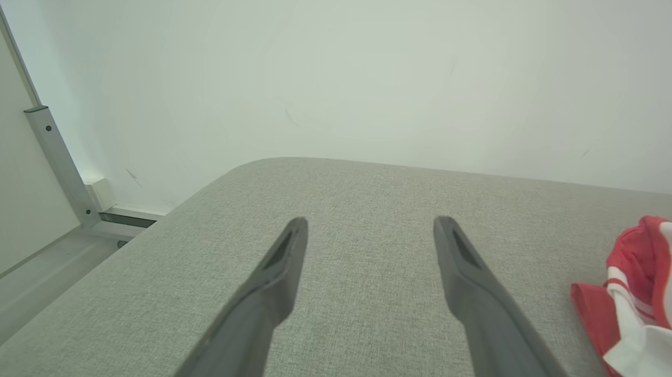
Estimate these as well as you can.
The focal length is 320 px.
Quick one: the metal rail @ [59, 166] or pixel [131, 26], which is farther out from the camera?
=> the metal rail @ [59, 166]
Checking: how far is pixel [196, 296] from my camera right now?
=> roughly 26.2 centimetres
how far away is pixel [387, 343] from the metal rail @ [59, 166]
=> roughly 103.0 centimetres
I want to know how far pixel [422, 336] is from pixel [196, 296].
=> roughly 18.3 centimetres
Seen from the camera, which is farther off, pixel [422, 336] or pixel [605, 210]?
=> pixel [605, 210]
Estimate how far from the lens pixel [400, 336] is.
=> roughly 21.2 centimetres
